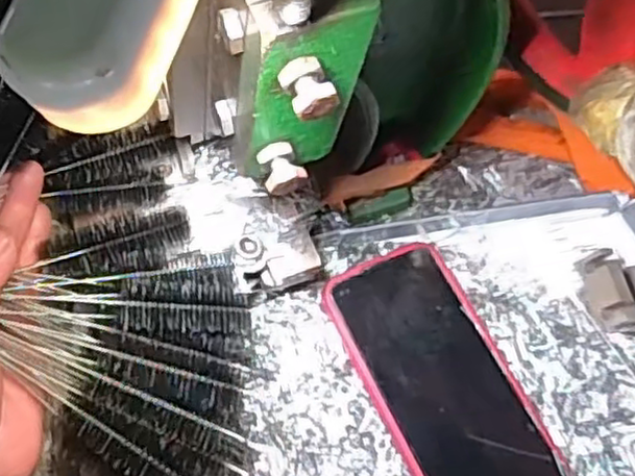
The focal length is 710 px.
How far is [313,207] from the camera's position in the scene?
0.411 metres

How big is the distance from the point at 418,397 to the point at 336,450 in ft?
0.173

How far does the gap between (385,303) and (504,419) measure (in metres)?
0.081

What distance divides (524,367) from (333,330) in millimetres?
109

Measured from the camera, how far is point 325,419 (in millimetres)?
424

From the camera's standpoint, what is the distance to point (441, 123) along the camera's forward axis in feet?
1.439

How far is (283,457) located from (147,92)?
33.7cm

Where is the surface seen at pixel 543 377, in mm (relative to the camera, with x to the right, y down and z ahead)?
(117, 72, 459)

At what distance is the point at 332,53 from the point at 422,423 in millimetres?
247

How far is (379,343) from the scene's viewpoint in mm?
426

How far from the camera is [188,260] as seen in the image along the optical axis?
15.04 inches

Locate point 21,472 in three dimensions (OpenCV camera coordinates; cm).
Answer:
(-12.6, 9.8, 30.0)

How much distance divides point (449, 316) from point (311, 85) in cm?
24.5

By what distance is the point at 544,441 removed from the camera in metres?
0.439

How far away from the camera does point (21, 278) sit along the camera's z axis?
1.037 feet

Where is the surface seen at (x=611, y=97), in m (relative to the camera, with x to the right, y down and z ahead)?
(0.131, -0.069, 0.367)

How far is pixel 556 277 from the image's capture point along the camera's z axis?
48.7 cm

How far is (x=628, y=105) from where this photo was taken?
1.183 feet
